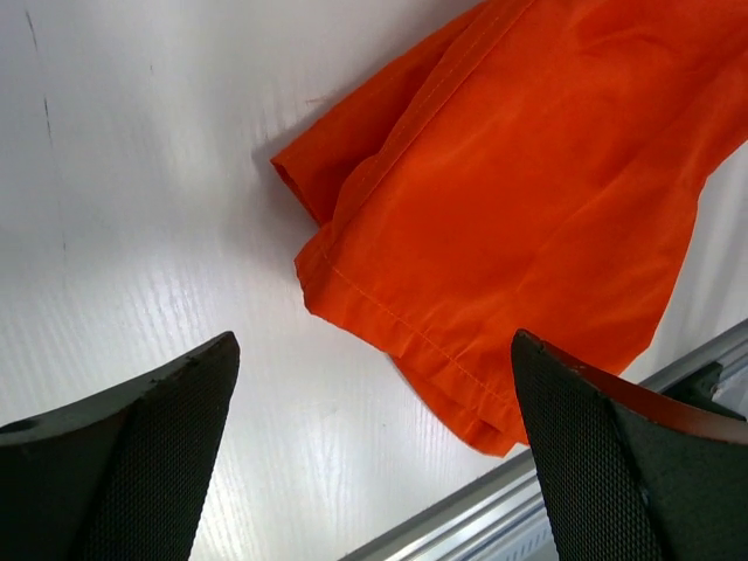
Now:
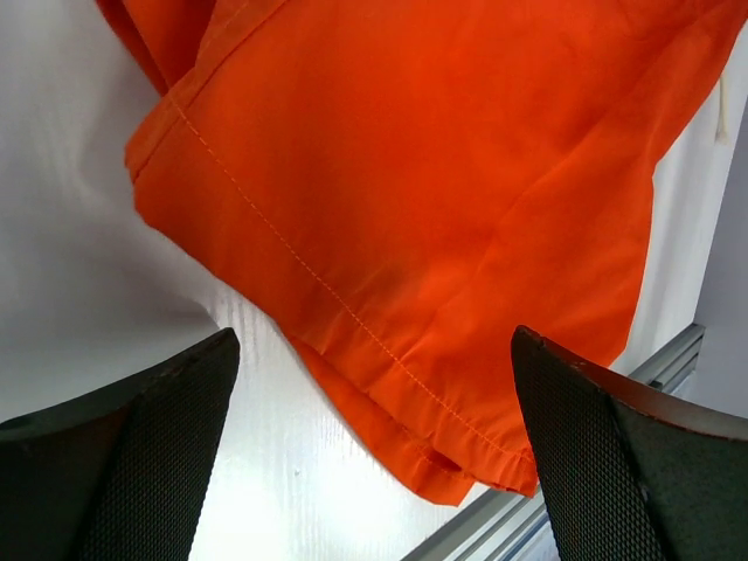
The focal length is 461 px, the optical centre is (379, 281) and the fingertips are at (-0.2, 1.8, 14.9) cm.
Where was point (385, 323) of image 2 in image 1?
[443, 336]
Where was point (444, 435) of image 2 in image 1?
[486, 408]
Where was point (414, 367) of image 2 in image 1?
[464, 363]
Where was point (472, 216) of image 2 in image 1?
[517, 250]
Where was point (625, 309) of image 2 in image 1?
[652, 312]
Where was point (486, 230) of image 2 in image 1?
[526, 259]
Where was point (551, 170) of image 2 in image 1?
[590, 203]
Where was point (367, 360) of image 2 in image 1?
[430, 361]
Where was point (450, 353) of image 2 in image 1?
[492, 352]
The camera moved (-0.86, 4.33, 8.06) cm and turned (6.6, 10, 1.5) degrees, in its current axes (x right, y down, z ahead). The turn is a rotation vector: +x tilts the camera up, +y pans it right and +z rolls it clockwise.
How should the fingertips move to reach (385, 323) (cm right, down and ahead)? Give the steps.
Same point in image 1: (443, 336)
Lens distortion: small
Corrected for the turn = (443, 336) rotated by (-6.6, -10, -1.5) degrees = (365, 390)
Disparity in y = 390 − 323 = 67 px
Pixels from centre = 390 − 281 = 109 px
Depth = (focal length × move down − pixels from centre × move ahead) ÷ disparity = (461 × 4.33 − 109 × 8.06) ÷ 67 = (1996.13 − 878.54) ÷ 67 = 1117.59 ÷ 67 = 16.7 cm
Right of the camera = (x − centre x) × depth ÷ focal length = (385 − 379) × 16.7 ÷ 461 = 0.2 cm
Down from the camera = (y − centre y) × depth ÷ focal length = (323 − 281) × 16.7 ÷ 461 = 1.5 cm
Offset = (right, down, depth) − fingertips = (0.2, 1.5, 16.7) − (-0.2, 1.8, 14.9) = (0.4, -0.3, 1.8) cm
Is that point where the fingertips would close? maybe
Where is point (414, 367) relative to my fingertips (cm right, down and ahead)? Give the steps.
Same point in image 1: (464, 363)
Lens distortion: small
Corrected for the turn = (464, 363) rotated by (-6.6, -10, -1.5) degrees = (387, 416)
Disparity in y = 416 − 367 = 49 px
Pixels from centre = 416 − 281 = 135 px
Depth = (focal length × move down − pixels from centre × move ahead) ÷ disparity = (461 × 4.33 − 135 × 8.06) ÷ 49 = (1996.13 − 1088.1) ÷ 49 = 908.03 ÷ 49 = 18.5 cm
Right of the camera = (x − centre x) × depth ÷ focal length = (414 − 379) × 18.5 ÷ 461 = 1.4 cm
Down from the camera = (y − centre y) × depth ÷ focal length = (367 − 281) × 18.5 ÷ 461 = 3.5 cm
Offset = (right, down, depth) − fingertips = (1.4, 3.5, 18.5) − (-0.2, 1.8, 14.9) = (1.6, 1.7, 3.6) cm
Is that point where the fingertips would close? no
